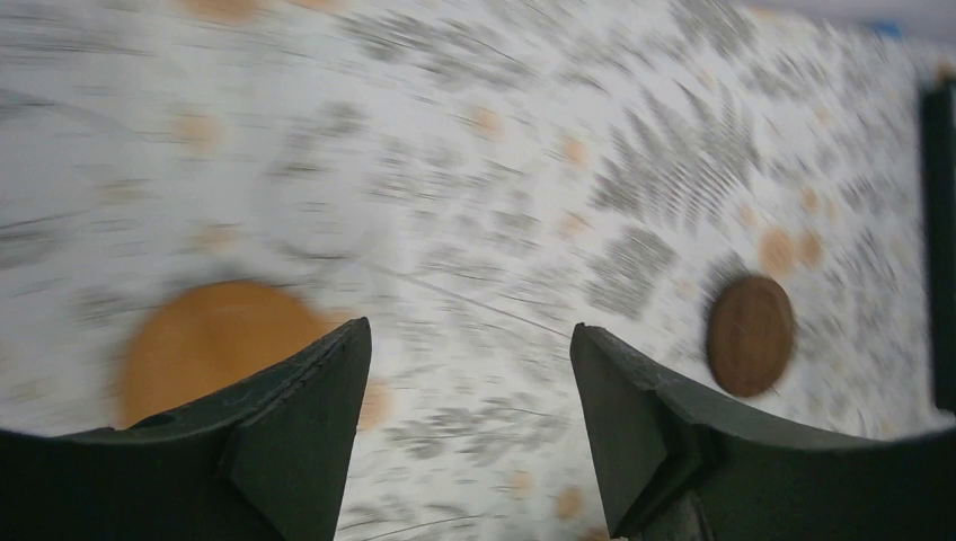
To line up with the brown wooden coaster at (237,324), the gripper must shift left.
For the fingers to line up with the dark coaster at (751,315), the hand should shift 19.6 cm to the right.
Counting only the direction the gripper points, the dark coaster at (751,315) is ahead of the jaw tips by 11.9 cm.
